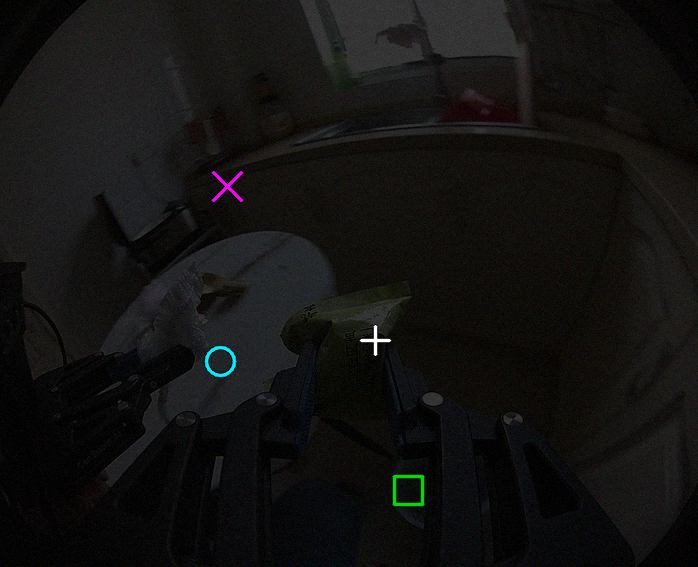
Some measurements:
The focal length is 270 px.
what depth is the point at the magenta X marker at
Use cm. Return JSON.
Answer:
{"estimate_cm": 108.3}
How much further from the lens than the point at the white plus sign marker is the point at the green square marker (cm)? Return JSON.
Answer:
{"estimate_cm": 46.3}
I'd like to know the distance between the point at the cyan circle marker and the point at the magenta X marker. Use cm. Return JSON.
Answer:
{"estimate_cm": 100.2}
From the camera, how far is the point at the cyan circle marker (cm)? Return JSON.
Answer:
{"estimate_cm": 32.0}
